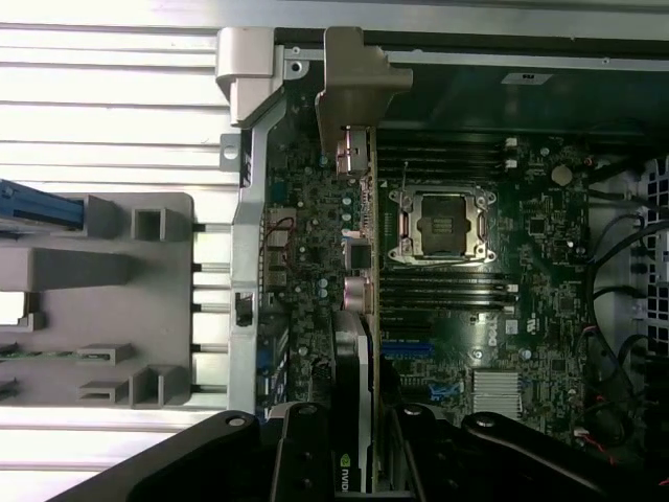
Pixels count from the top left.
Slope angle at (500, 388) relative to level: 2 deg
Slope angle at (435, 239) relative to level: 1 deg
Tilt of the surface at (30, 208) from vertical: 2 deg
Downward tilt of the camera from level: 87 deg
